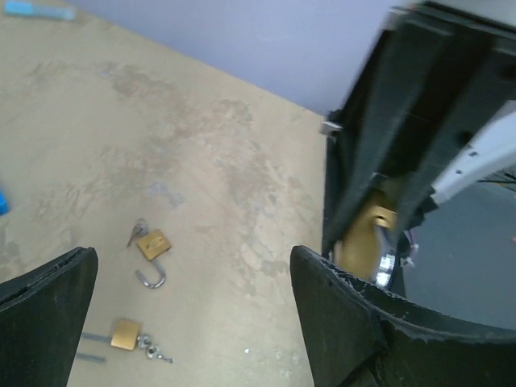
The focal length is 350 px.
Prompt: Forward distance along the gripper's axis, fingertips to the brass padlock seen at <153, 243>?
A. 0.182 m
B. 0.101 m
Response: A

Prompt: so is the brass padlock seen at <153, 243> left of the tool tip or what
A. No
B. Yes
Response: B

